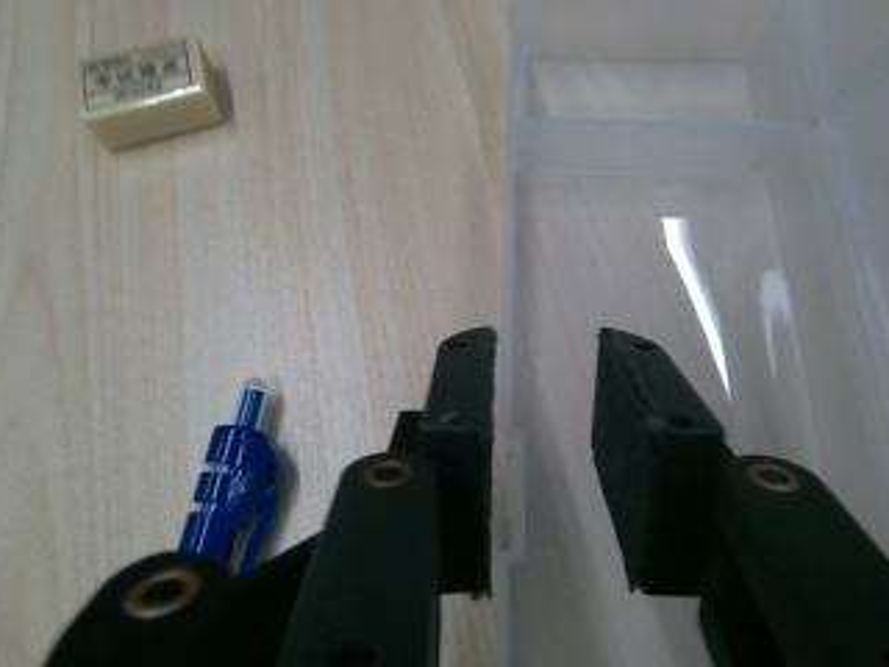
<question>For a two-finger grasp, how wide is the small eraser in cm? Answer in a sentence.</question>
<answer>I'd put it at 2.3 cm.</answer>
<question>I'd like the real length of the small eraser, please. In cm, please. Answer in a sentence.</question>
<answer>I'd put the small eraser at 3.4 cm.</answer>
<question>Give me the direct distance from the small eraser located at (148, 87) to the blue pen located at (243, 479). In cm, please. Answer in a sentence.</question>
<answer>It comes to 10.8 cm.</answer>
